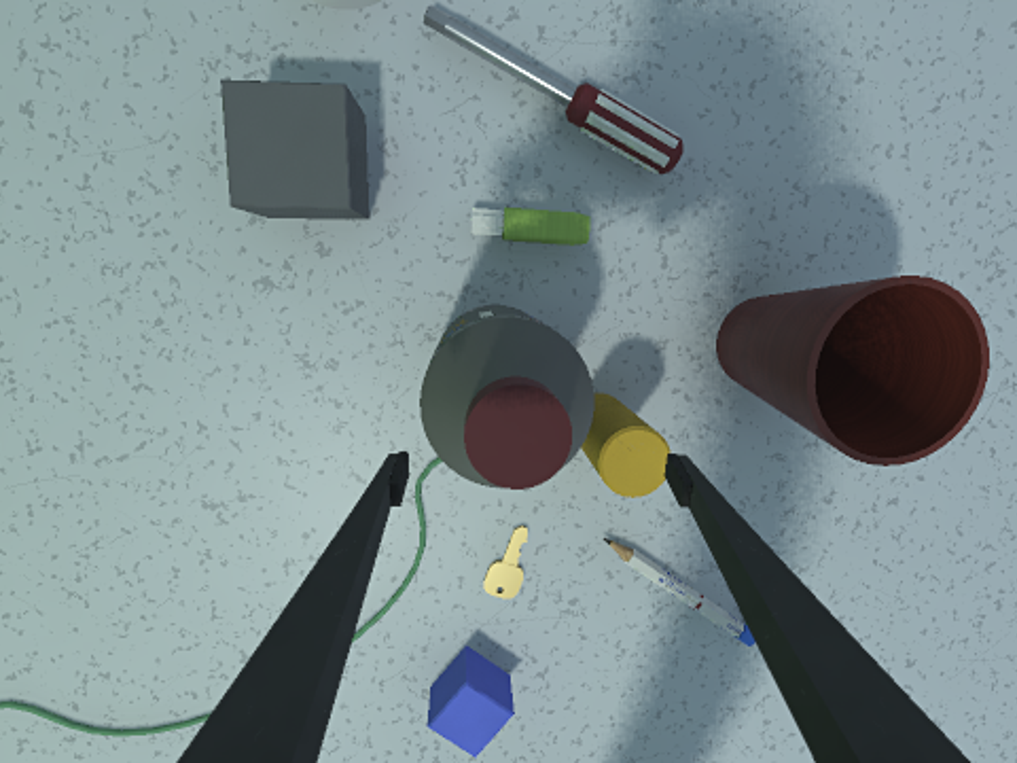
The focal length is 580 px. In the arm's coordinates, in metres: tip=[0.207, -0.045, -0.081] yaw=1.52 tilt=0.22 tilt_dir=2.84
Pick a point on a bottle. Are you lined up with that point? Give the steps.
Bottle: pixel (513, 410)
Going straight down, the gripper lands at: (530, 443)
Gap right in the image ≈ -0.005 m
Gap up in the image ≈ 0.010 m
Image right, in the arm's axes = (cos(yaw), sin(yaw)) = (cos(1.52), sin(1.52)) = (0.051, 0.999)
Image up, in the arm's axes = (-sin(yaw), cos(yaw)) = (-0.999, 0.051)
Move = gap right × image right + gap up × image up = -0.005 × (0.051, 0.999) + 0.010 × (-0.999, 0.051) = (-0.010, -0.004) m
Target = tip + move = (0.207, -0.045) + (-0.010, -0.004) = (0.197, -0.049) m
Distance to move = √((-0.010)² + (-0.004)²) = 0.011 m
Lined up (within 0.02 m)? 0.011 < 0.02, so yes
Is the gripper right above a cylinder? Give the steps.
Cylinder: pixel (626, 448)
Going straight down, the gripper lands at: (530, 443)
Gap right in the image ≈ 0.046 m
Gap up in the image ≈ -0.022 m
Image right, in the arm's axes = (cos(yaw), sin(yaw)) = (cos(1.52), sin(1.52)) = (0.051, 0.999)
Image up, in the arm's axes = (-sin(yaw), cos(yaw)) = (-0.999, 0.051)
Move = gap right × image right + gap up × image up = 0.046 × (0.051, 0.999) + (-0.022) × (-0.999, 0.051) = (0.024, 0.045) m
Target = tip + move = (0.207, -0.045) + (0.024, 0.045) = (0.231, 0.000) m
Distance to move = √(0.024² + 0.045²) = 0.051 m
Lined up (within 0.02 m)? 0.051 ≥ 0.02, so no
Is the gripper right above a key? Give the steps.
Key: pixel (507, 569)
Going straight down, the gripper lands at: (530, 443)
Gap right in the image ≈ 0.004 m
Gap up in the image ≈ -0.109 m
Image right, in the arm's axes = (cos(yaw), sin(yaw)) = (cos(1.52), sin(1.52)) = (0.051, 0.999)
Image up, in the arm's axes = (-sin(yaw), cos(yaw)) = (-0.999, 0.051)
Move = gap right × image right + gap up × image up = 0.004 × (0.051, 0.999) + (-0.109) × (-0.999, 0.051) = (0.109, -0.002) m
Target = tip + move = (0.207, -0.045) + (0.109, -0.002) = (0.316, -0.047) m
Distance to move = √(0.109² + (-0.002)²) = 0.109 m
Lined up (within 0.02 m)? 0.109 ≥ 0.02, so no
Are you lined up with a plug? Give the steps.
Plug: pixel (532, 225)
Going straight down, the gripper lands at: (530, 443)
Gap right in the image ≈ 0.014 m
Gap up in the image ≈ 0.069 m
Image right, in the arm's axes = (cos(yaw), sin(yaw)) = (cos(1.52), sin(1.52)) = (0.051, 0.999)
Image up, in the arm's axes = (-sin(yaw), cos(yaw)) = (-0.999, 0.051)
Move = gap right × image right + gap up × image up = 0.014 × (0.051, 0.999) + 0.069 × (-0.999, 0.051) = (-0.068, 0.018) m
Target = tip + move = (0.207, -0.045) + (-0.068, 0.018) = (0.139, -0.027) m
Distance to move = √((-0.068)² + 0.018²) = 0.070 m
Lined up (within 0.02 m)? 0.070 ≥ 0.02, so no
